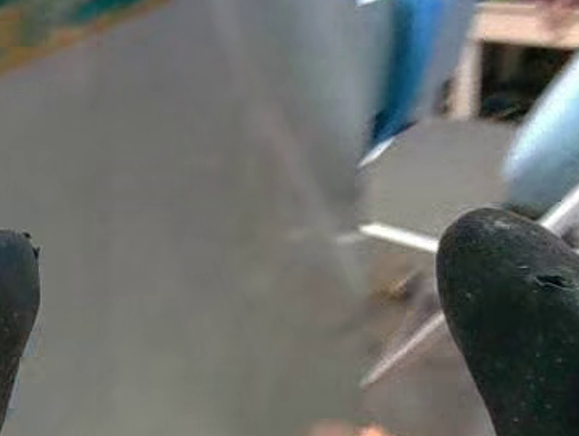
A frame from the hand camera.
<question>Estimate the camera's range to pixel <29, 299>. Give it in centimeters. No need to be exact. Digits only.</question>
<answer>10</answer>
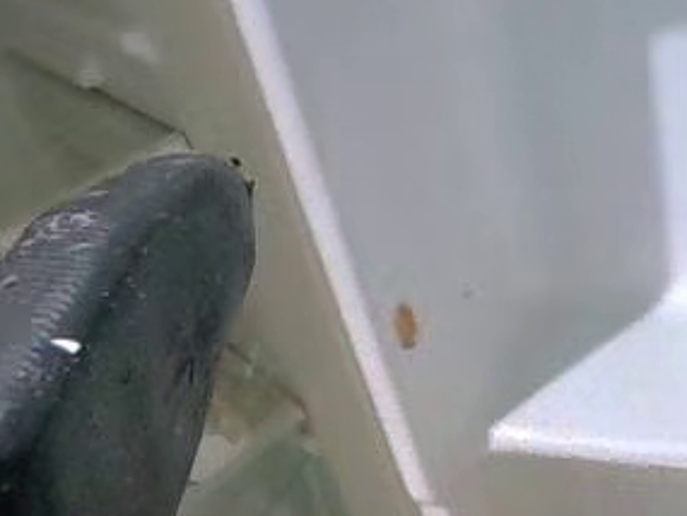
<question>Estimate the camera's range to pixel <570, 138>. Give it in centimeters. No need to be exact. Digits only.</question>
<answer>30</answer>
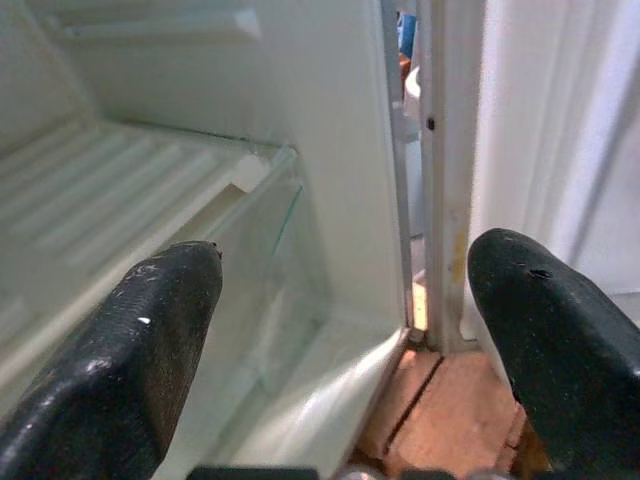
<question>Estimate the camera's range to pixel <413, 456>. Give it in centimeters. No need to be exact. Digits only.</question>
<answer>39</answer>
